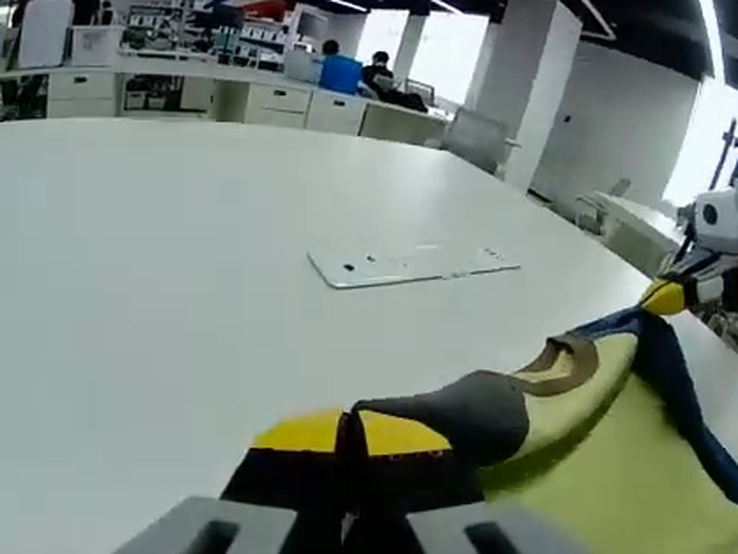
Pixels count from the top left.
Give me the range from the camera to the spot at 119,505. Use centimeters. ~11.4 centimeters.
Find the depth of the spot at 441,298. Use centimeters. ~34.9 centimeters.
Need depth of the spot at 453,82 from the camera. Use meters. ~4.974 meters.
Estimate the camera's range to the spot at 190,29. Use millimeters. ~4426 millimeters.
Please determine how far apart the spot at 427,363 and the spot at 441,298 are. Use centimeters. ~9.9 centimeters.
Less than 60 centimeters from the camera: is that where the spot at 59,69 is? No.
